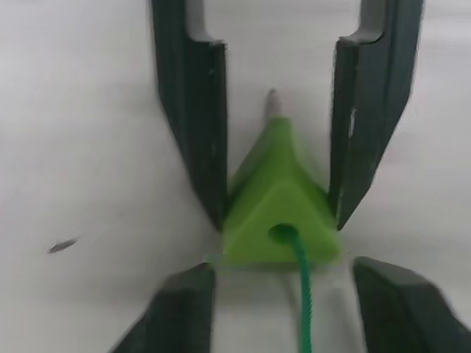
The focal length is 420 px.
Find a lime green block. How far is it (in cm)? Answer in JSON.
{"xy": [274, 194], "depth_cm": 9.8}
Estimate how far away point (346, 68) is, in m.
0.10
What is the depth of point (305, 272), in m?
0.11
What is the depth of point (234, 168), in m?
0.14
